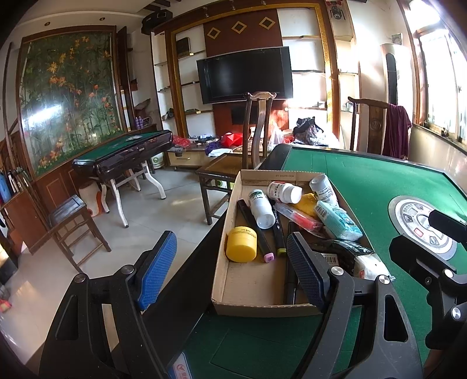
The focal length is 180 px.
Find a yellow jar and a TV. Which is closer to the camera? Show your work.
Yellow jar: pixel (240, 250), depth: about 21.5 cm
TV: pixel (229, 75), depth: about 198.4 cm
Comparison: 21.5 < 198.4
Closer to the camera: yellow jar
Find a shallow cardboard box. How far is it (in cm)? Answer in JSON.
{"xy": [247, 290], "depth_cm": 18.9}
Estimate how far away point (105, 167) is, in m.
1.11
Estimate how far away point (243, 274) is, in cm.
20.9
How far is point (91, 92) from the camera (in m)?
1.86
